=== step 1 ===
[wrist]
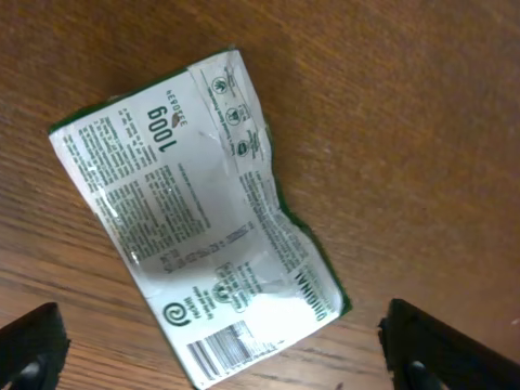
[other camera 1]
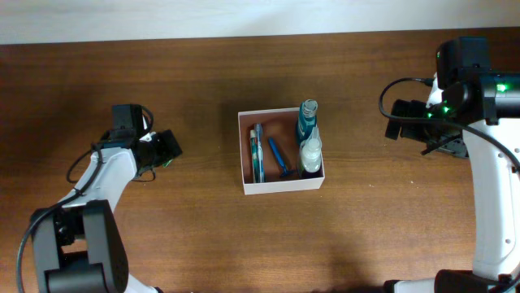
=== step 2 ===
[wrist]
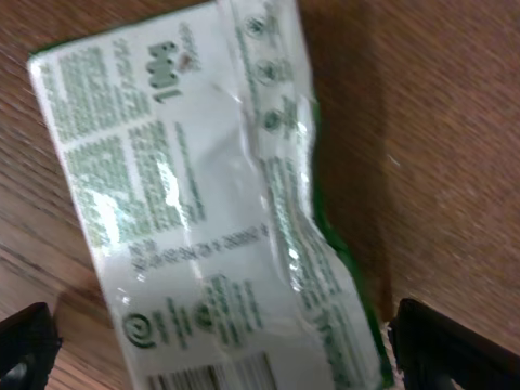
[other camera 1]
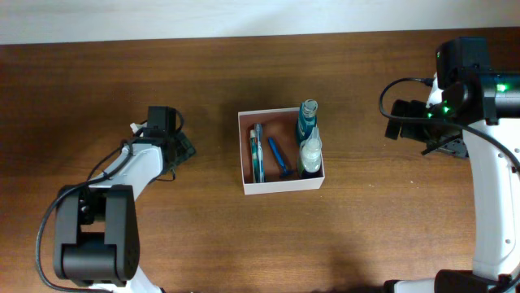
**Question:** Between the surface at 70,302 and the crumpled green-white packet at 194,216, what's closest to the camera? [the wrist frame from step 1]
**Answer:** crumpled green-white packet at 194,216

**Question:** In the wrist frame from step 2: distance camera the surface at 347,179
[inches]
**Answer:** 4.0

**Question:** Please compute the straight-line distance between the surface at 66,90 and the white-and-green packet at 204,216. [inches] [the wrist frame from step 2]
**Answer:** 1.4

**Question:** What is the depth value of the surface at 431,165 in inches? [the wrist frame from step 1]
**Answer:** 5.9

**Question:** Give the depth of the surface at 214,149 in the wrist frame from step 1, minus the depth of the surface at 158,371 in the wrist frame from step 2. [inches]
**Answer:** 1.0

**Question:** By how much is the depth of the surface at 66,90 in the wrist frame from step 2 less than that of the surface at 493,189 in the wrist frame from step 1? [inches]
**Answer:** 3.8

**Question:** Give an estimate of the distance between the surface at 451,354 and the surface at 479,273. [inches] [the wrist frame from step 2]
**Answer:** 1.6

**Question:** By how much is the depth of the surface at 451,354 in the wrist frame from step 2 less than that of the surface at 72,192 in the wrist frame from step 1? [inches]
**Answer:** 1.3

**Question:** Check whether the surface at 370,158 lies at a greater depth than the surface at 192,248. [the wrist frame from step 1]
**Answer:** Yes

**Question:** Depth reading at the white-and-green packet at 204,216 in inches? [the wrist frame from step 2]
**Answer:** 2.6

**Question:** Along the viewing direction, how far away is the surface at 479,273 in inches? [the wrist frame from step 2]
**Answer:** 4.2

